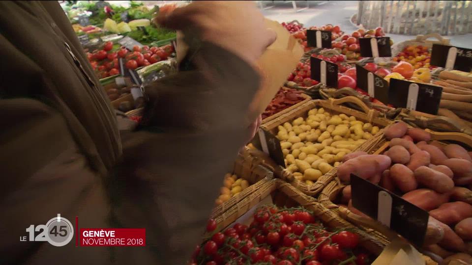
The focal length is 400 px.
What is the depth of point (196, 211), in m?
0.42
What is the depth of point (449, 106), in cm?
98.4
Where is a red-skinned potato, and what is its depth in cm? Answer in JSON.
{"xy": [364, 167], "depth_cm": 85.8}
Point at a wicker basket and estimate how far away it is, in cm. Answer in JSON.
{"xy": [297, 199], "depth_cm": 88.7}
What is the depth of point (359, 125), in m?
1.11
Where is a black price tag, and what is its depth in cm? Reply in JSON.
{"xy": [390, 209], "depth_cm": 68.5}
